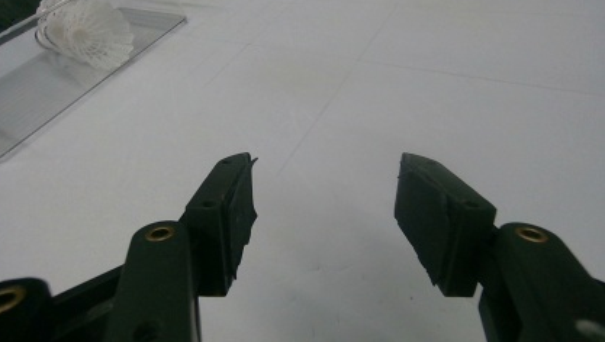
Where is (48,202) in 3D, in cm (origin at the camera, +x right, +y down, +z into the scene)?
(-18.5, 2.3, 22.6)

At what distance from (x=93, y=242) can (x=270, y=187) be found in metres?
0.117

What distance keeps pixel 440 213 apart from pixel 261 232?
119mm

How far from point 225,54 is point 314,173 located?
185 mm

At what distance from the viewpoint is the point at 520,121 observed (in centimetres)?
20.4

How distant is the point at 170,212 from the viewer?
201 millimetres

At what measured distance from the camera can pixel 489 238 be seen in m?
0.074

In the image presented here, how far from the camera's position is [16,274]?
190mm

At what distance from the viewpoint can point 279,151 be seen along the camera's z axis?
21.9 centimetres

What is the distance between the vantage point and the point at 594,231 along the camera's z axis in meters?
0.154

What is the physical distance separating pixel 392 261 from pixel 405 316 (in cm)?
2.6

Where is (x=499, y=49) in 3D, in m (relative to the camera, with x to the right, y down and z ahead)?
(0.159, -0.097, 0.253)

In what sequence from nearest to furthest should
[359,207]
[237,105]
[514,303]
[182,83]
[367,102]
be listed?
[514,303] < [359,207] < [367,102] < [237,105] < [182,83]

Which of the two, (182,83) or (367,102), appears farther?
(182,83)

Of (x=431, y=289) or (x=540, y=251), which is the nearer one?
(x=540, y=251)

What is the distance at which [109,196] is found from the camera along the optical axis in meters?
0.218

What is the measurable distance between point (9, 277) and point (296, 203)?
7.15 inches

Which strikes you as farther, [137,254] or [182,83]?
[182,83]

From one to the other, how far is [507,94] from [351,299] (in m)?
0.179

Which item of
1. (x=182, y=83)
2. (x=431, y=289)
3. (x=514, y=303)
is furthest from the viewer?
(x=182, y=83)

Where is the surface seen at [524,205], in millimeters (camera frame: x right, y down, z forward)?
(118, 18, 167)

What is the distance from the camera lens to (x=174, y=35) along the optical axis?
0.362m

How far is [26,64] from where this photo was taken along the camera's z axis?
0.376 meters
